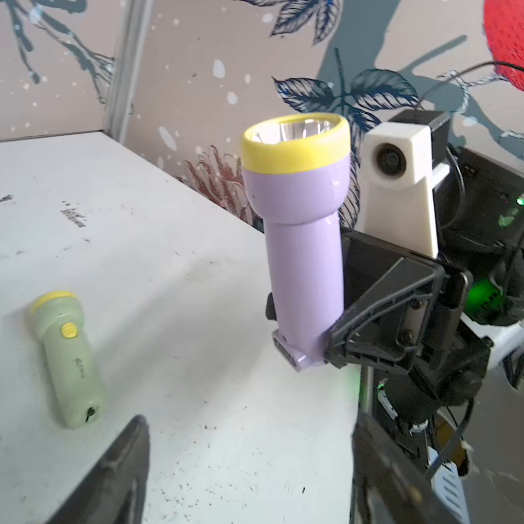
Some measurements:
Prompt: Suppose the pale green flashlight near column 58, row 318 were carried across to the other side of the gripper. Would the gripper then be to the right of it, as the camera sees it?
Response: No.

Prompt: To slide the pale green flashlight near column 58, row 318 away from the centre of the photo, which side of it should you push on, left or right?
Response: Right.

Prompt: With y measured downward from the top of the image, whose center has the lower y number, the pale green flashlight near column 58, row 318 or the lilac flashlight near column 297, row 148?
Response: The lilac flashlight.

